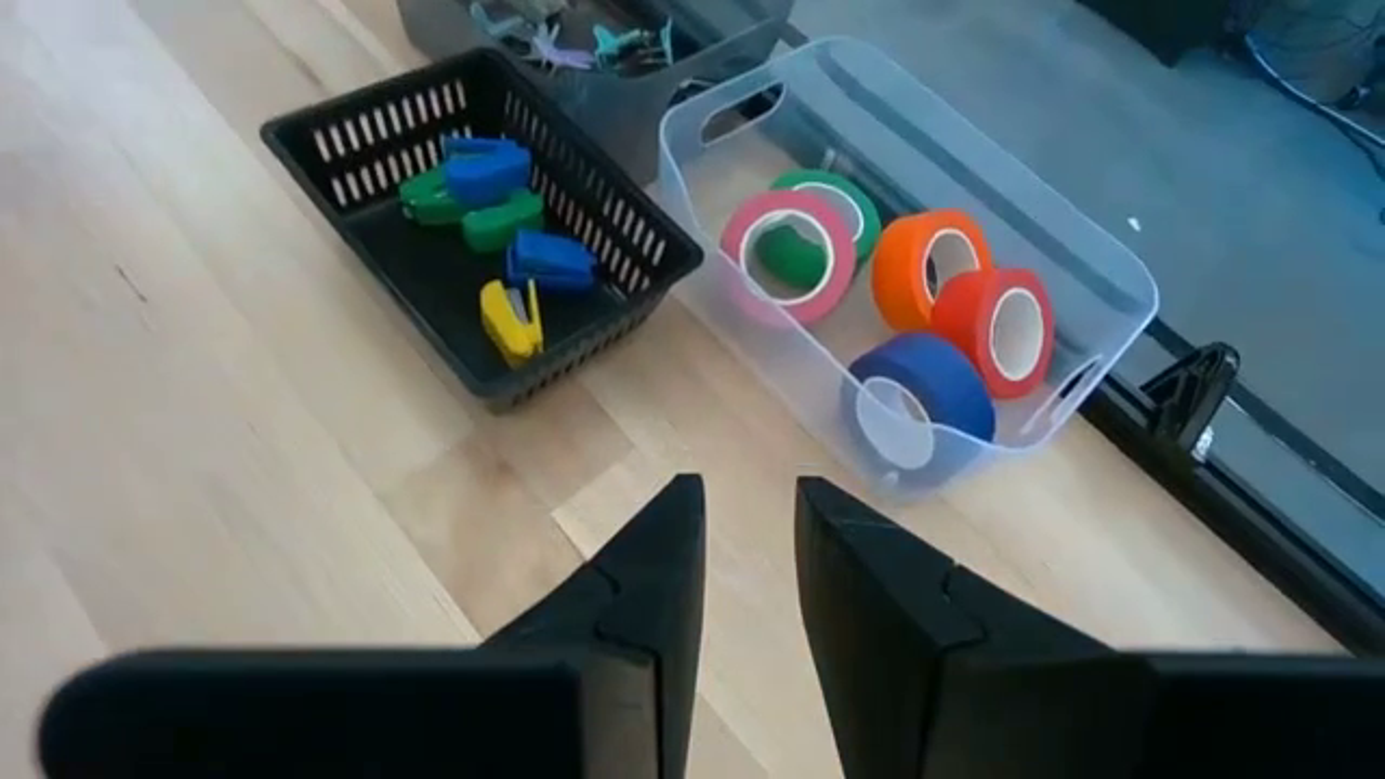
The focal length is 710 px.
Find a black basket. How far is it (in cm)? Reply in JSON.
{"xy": [358, 141], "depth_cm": 30.8}
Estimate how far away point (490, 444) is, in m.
0.293
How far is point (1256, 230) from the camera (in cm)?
191.9
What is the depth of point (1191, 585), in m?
0.324
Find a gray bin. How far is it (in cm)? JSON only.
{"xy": [617, 107], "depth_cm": 31.7}
